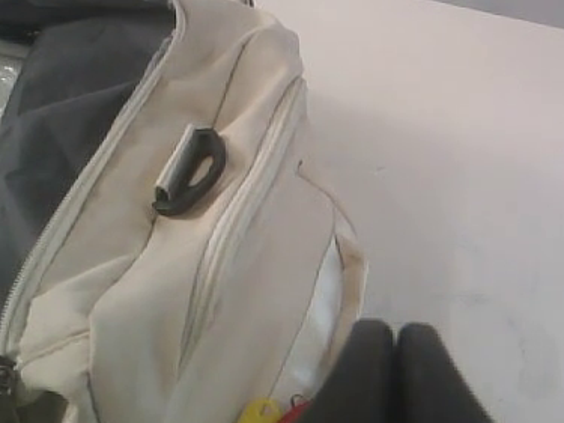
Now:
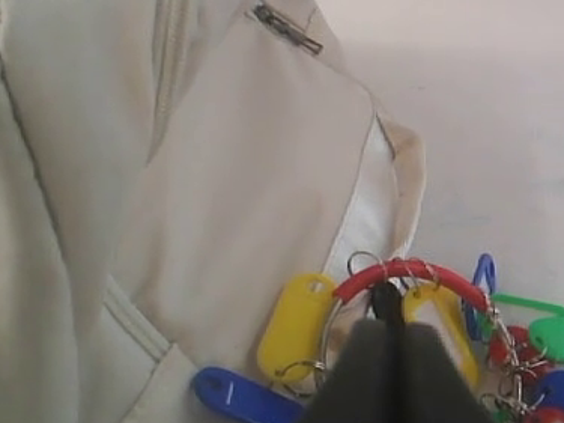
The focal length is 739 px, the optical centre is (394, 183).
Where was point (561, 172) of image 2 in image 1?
[473, 285]
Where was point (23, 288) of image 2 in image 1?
out of view
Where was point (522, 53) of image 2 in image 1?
[470, 142]
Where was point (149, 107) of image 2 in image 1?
[174, 369]
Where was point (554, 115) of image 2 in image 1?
[480, 221]
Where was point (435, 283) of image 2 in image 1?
hidden
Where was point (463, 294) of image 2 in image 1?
hidden
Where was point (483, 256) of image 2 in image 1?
hidden
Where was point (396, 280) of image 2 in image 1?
hidden
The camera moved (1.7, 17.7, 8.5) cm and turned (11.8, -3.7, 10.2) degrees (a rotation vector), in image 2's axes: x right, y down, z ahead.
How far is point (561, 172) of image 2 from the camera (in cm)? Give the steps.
Match in image 1: (473, 285)
Lens distortion: small
Corrected for the turn = (473, 285) rotated by (-11.8, 3.7, -10.2) degrees = (559, 427)
Parallax in y = 427 - 172 = 255 px
Pixels from centre = 427 - 183 = 244 px
Depth = (focal length · move down - pixels from centre · move ahead) / parallax = (739 · 17.7 - 244 · 8.5) / 255 = (13080.3 - 2074) / 255 = 11006.3 / 255 = 43.2 cm
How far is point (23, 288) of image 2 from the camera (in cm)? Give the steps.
Match in image 1: out of view, so can't triangulate
Depth ≈ 18.3 cm
